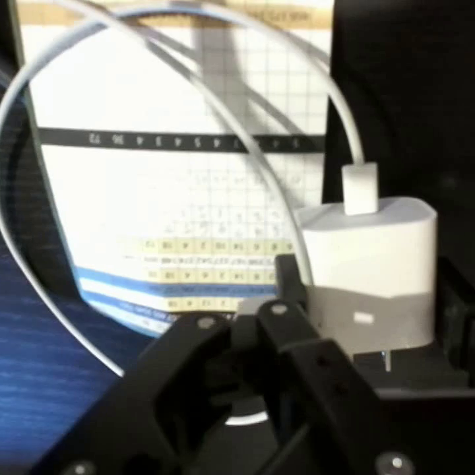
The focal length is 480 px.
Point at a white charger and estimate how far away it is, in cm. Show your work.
Pixel: (369, 235)
Edges: (366, 163), (366, 352)
Size in the image = 352 - 163 = 189 px
Actual size ≈ 6.2 cm
Depth = focal length × actual size / size in the image = 480 × 6.2 / 189 = 15.7 cm
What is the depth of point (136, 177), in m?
0.182
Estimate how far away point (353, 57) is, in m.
0.160
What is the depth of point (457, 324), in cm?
13.8
